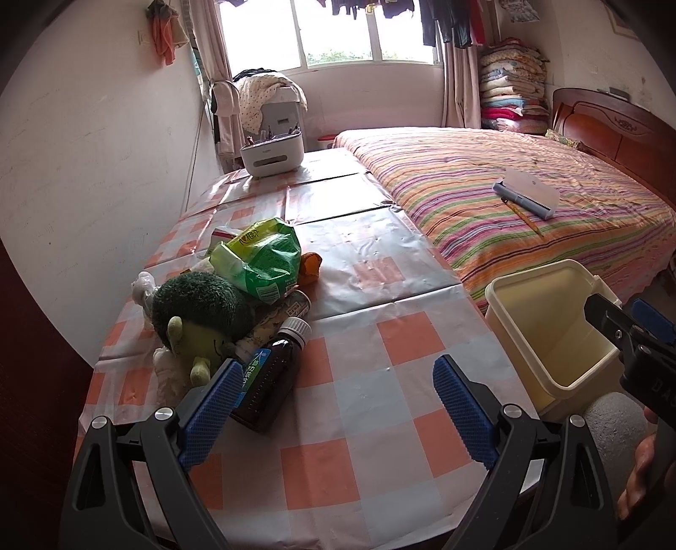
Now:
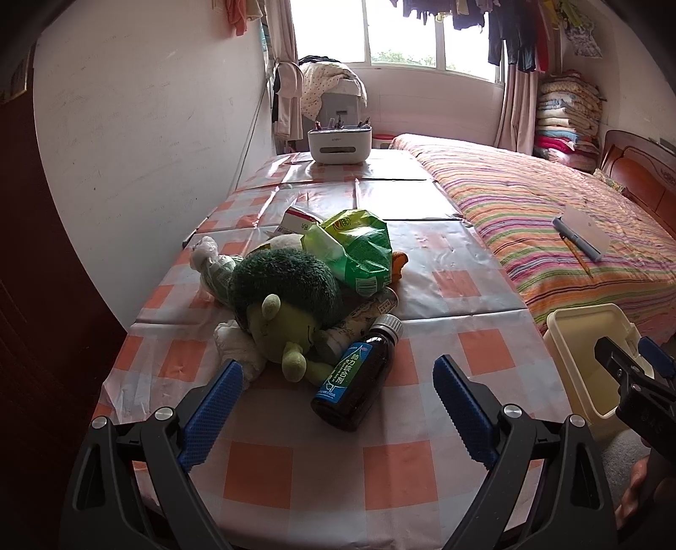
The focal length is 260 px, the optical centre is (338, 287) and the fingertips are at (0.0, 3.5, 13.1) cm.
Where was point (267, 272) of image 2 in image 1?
[172, 297]
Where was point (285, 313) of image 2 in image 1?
[190, 331]
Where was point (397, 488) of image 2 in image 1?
[316, 487]
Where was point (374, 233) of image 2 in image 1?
[279, 239]
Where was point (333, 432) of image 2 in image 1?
[253, 437]
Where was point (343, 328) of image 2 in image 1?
[251, 337]
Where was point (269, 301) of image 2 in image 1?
[171, 323]
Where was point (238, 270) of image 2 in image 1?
[153, 300]
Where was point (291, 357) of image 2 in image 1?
[194, 370]
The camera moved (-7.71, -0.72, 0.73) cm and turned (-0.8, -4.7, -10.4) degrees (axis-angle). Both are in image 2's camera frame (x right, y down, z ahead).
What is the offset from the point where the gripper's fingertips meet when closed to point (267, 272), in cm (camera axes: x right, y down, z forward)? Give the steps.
Match in image 1: (172, 297)
Lens distortion: too large to triangulate
Estimated depth ≈ 21.2 cm
Right of the camera = (x - centre x) × depth / focal length = (267 - 338) × 21.2 / 260 = -5.8 cm
Down from the camera = (y - centre y) × depth / focal length = (272 - 287) × 21.2 / 260 = -1.2 cm
Offset = (right, down, depth) - fingertips = (-5.8, -1.2, 21.2) - (0.0, 3.5, 13.1) = (-5.8, -4.7, 8.1) cm
Between the fingers? no
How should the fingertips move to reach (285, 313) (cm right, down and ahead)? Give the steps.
Match in image 1: (190, 331)
Lens distortion: too large to triangulate
Estimated depth ≈ 20.6 cm
Right of the camera = (x - centre x) × depth / focal length = (285 - 338) × 20.6 / 260 = -4.2 cm
Down from the camera = (y - centre y) × depth / focal length = (313 - 287) × 20.6 / 260 = 2.1 cm
Offset = (right, down, depth) - fingertips = (-4.2, 2.1, 20.6) - (0.0, 3.5, 13.1) = (-4.2, -1.4, 7.5) cm
Between the fingers? no
